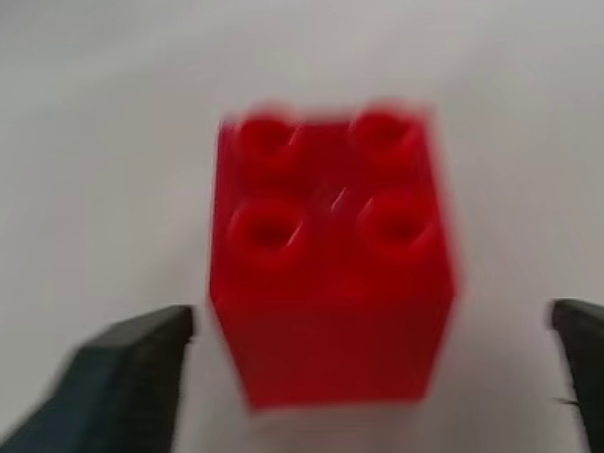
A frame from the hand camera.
The red cube width?
3.5 cm
What length does the red cube have?
5.2 cm
